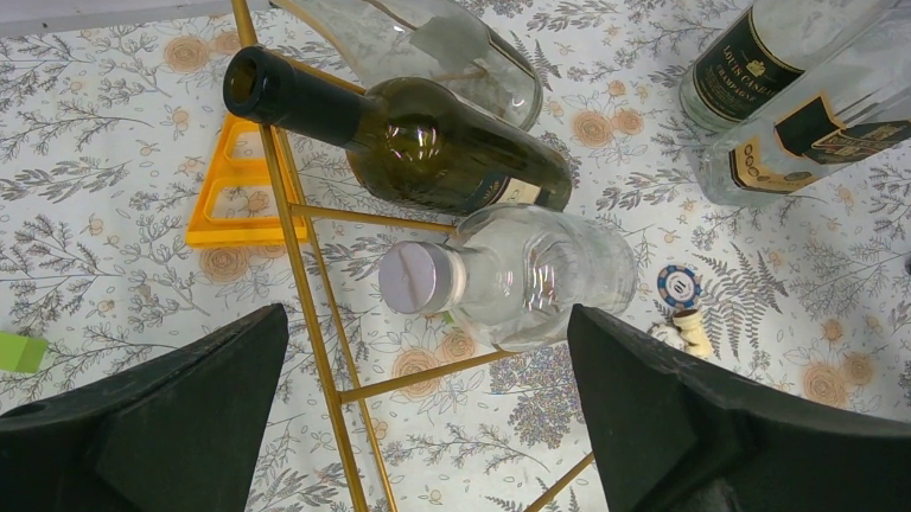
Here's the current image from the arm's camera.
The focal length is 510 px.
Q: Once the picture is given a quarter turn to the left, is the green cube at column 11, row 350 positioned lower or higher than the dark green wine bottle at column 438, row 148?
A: lower
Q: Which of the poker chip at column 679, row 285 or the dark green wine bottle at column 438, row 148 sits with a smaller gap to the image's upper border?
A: the dark green wine bottle
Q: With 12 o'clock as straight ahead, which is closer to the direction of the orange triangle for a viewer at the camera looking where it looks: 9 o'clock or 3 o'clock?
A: 9 o'clock
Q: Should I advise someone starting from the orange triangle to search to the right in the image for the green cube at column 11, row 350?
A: no
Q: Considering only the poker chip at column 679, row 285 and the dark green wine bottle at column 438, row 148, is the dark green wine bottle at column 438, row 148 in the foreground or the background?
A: the foreground
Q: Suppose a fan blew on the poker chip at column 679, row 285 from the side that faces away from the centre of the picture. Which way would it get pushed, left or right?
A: left
